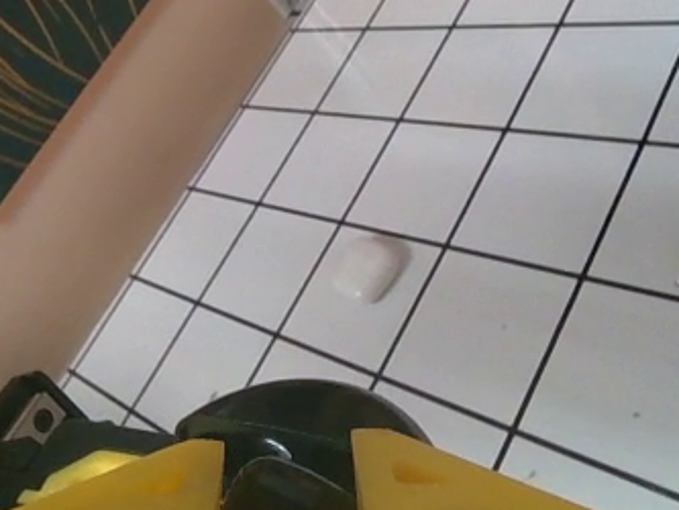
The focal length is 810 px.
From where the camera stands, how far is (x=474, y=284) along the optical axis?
0.530 m

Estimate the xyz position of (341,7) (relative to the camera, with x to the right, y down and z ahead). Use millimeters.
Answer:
(2, -248, 791)

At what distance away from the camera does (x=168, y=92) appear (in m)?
0.821

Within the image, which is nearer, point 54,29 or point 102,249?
point 54,29

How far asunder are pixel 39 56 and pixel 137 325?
26.7 centimetres

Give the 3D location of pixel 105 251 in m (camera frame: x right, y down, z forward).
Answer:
(-0.235, -0.003, 0.795)

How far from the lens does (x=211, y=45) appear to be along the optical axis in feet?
2.788

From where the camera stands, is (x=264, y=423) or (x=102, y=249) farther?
(x=102, y=249)

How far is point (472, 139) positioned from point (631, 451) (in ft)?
0.840

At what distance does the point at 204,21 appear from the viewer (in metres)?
0.841

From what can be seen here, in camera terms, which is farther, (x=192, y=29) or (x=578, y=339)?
(x=192, y=29)

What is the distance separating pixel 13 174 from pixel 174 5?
0.804 ft

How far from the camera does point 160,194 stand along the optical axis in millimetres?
806

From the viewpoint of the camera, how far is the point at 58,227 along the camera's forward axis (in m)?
0.758

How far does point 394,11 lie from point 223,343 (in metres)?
0.346

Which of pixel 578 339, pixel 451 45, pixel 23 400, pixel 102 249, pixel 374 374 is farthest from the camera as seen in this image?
pixel 102 249

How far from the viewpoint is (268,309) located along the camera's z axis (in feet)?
2.036

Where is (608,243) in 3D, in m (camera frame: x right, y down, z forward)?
(0.159, -0.008, 0.493)

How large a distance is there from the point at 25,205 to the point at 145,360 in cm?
20.0

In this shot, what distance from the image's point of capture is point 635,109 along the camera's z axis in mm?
535

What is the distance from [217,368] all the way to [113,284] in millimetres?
195

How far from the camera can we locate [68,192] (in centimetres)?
76.1

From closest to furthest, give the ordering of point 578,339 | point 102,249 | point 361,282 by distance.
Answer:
point 578,339 < point 361,282 < point 102,249
